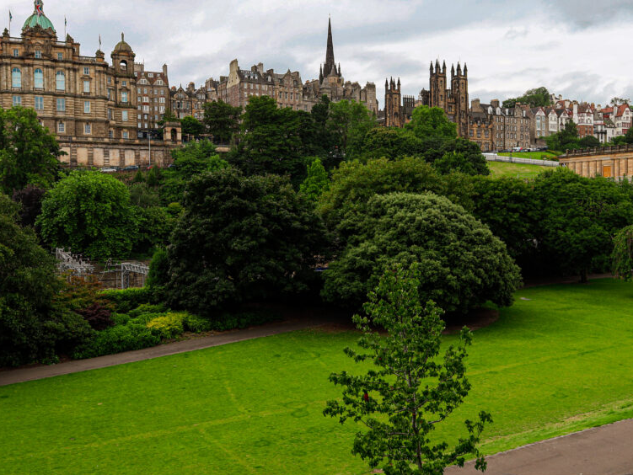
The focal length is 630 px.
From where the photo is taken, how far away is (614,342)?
28.4 meters

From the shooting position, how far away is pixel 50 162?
59.7m

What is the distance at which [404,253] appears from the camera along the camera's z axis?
30.6 m

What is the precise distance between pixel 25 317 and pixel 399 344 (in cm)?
2041

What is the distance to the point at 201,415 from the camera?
20.6 m

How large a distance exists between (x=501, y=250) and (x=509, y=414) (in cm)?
1555

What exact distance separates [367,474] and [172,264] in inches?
826

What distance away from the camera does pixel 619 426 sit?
17274 millimetres

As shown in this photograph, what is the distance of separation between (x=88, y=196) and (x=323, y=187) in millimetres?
25016

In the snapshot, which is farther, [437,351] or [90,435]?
[90,435]

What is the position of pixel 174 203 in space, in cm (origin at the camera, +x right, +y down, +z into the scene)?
(-1325, -321, 5933)

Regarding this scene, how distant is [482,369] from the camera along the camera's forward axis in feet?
80.7

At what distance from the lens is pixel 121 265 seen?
43.2 metres

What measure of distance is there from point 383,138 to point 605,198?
3674 cm

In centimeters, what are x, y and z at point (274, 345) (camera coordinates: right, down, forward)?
(-194, 499, 2929)

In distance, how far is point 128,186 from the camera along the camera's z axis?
67.0m

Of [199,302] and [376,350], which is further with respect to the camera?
[199,302]

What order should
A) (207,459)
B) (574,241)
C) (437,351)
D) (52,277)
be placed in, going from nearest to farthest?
(437,351) → (207,459) → (52,277) → (574,241)

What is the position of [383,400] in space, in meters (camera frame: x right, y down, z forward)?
(1.16, 2.80, 10.91)

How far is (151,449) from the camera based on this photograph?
17869 millimetres

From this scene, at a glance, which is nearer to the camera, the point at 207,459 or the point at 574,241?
the point at 207,459

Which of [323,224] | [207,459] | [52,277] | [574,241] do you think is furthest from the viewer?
[574,241]

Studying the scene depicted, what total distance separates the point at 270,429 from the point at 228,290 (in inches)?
529
